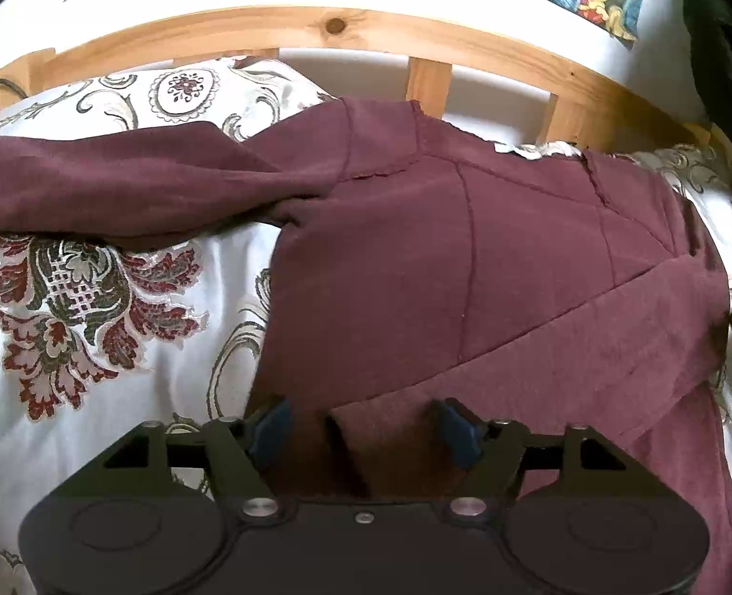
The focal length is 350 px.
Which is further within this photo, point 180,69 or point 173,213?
point 180,69

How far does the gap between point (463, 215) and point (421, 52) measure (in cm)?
21.2

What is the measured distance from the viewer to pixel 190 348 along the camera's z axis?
176 mm

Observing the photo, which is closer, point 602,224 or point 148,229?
point 148,229

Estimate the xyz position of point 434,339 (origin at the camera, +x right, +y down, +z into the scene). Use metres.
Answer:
(0.036, 0.022, 0.185)

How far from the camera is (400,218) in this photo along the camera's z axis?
0.783 feet

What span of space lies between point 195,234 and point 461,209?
7.36 inches

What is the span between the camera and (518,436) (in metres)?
0.088

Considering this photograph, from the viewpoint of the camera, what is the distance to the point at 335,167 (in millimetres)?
267

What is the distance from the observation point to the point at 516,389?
165 millimetres

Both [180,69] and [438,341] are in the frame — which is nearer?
[438,341]

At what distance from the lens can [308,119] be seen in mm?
284

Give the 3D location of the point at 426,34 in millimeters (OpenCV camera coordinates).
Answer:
(64, -281, 296)

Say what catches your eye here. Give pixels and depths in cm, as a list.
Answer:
- floral bedspread (101, 301): 16.0 cm

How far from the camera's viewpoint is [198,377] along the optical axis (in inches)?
6.61

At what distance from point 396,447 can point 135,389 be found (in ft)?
0.437

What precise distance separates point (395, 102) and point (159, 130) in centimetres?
23.4

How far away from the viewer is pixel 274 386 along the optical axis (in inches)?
6.49
